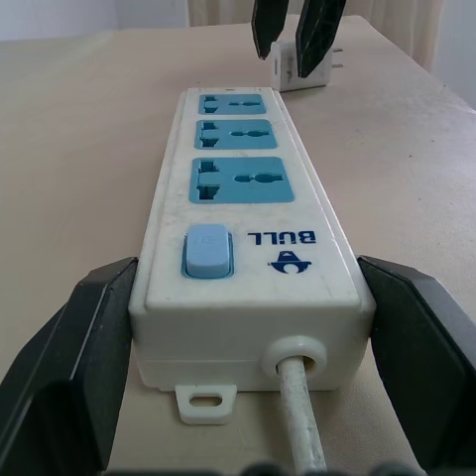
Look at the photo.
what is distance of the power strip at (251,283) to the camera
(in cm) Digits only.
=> 9.2
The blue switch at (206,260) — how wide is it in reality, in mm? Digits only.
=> 12
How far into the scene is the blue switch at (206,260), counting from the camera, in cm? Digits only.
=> 9.4
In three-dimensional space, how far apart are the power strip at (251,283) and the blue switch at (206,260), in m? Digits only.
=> 0.012
